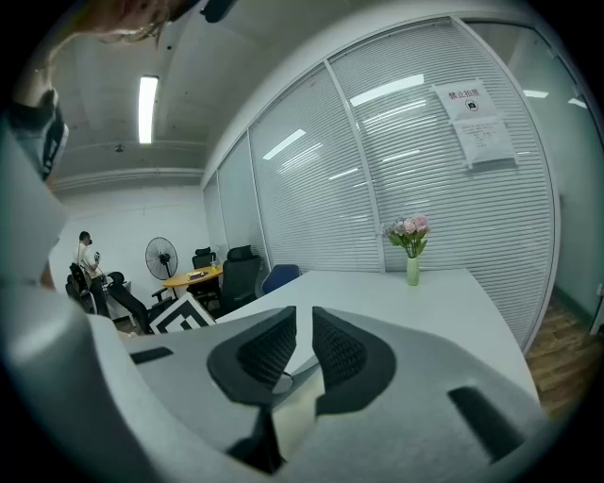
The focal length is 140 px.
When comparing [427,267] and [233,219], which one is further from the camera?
[233,219]

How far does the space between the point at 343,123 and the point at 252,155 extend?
1066 mm

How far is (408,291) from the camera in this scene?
1.609 feet

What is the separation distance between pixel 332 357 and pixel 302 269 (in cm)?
113.2

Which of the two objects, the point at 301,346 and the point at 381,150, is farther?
the point at 381,150

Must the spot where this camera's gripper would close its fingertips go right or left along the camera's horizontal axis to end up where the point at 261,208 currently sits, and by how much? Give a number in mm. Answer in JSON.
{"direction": "left", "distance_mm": 436}

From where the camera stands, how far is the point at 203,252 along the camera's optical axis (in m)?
2.60

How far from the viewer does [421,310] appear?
1.169 ft

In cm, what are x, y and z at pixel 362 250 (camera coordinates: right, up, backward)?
(36.0, -7.9, -84.3)

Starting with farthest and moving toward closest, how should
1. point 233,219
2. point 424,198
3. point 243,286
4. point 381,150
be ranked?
1. point 233,219
2. point 243,286
3. point 381,150
4. point 424,198

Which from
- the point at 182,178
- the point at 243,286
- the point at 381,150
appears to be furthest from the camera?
the point at 182,178

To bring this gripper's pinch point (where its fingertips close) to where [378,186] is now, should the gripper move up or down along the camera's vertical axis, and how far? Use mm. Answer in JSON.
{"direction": "up", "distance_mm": 341}

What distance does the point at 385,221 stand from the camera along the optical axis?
2.395 ft

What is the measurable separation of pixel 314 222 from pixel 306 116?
0.84 metres

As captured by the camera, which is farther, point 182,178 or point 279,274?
point 182,178

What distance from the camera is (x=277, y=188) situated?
122.3 centimetres

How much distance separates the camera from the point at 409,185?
616 mm

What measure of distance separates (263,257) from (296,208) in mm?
719

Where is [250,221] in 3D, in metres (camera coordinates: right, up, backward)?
(-0.627, 0.191, -1.585)

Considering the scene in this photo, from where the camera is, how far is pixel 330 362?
0.08 metres

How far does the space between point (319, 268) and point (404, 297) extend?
67.4 centimetres

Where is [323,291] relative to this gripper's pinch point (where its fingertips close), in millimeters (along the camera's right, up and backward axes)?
(102, -225, -591)

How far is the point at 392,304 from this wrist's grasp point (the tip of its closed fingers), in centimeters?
51.4

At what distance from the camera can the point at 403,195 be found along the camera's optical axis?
25.45 inches

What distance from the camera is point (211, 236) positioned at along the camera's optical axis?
2.76 metres

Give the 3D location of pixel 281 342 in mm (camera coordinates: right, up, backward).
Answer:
(-16, -72, -84)

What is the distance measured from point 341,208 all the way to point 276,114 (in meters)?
1.13
